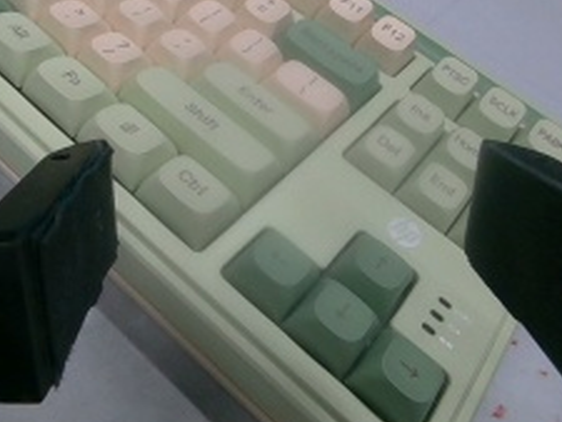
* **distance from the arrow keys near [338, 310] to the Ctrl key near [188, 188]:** 0.05 m
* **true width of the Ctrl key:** 0.02 m
